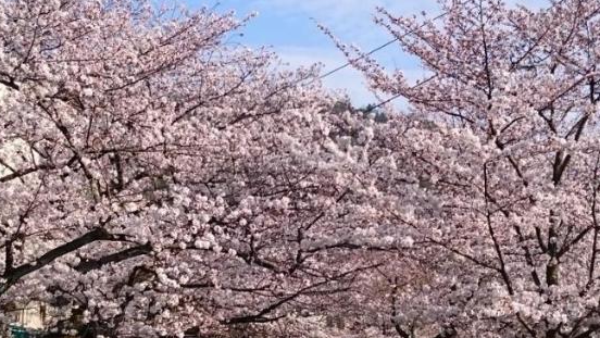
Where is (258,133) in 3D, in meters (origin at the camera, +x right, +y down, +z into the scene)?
(-0.51, -0.43, 11.80)

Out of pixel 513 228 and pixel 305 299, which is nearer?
pixel 513 228

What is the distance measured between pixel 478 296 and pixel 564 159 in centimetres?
193

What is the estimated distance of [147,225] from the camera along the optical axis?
990 centimetres

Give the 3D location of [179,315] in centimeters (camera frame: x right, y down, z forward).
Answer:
(-149, 182, 1197)

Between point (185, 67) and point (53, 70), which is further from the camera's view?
point (185, 67)

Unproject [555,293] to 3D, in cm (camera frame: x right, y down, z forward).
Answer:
(250, 122, 951)

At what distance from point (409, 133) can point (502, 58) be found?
1.79 m

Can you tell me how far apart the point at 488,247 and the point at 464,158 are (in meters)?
1.13

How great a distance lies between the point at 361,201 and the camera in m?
10.5

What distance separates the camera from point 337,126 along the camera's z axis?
13778mm

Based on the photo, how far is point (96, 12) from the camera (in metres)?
11.1

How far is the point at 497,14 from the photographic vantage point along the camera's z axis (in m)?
11.3

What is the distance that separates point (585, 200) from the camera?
31.9 feet

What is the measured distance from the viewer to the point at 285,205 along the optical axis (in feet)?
35.2

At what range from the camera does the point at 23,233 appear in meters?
10.5

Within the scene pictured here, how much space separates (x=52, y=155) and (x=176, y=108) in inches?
61.9

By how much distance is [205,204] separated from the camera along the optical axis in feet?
33.1

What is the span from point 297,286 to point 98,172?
289 centimetres

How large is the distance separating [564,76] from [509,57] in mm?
679
